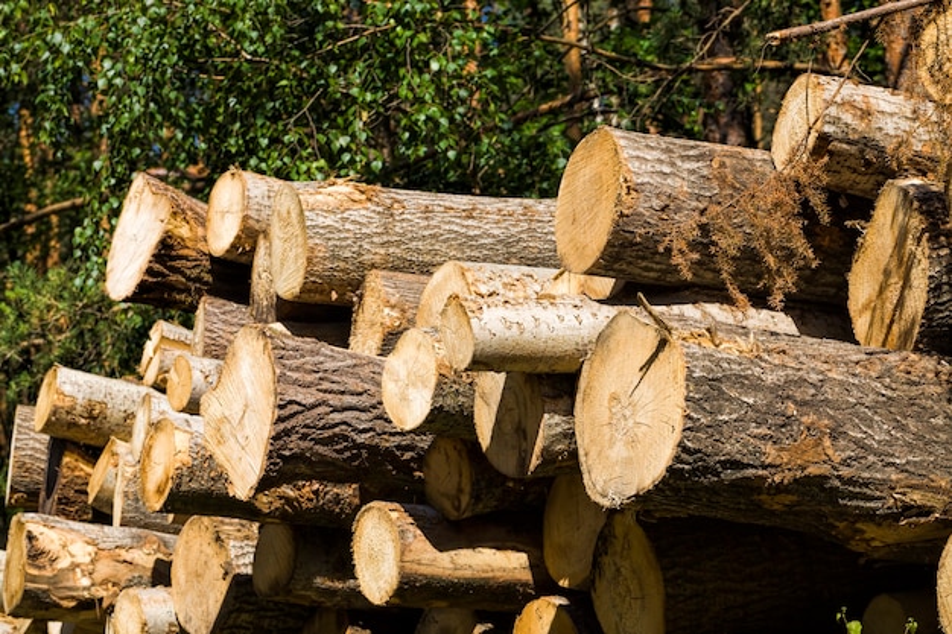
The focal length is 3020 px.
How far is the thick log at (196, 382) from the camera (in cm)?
1207.0
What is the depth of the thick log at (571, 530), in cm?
996.1
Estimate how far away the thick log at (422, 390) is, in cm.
939.8
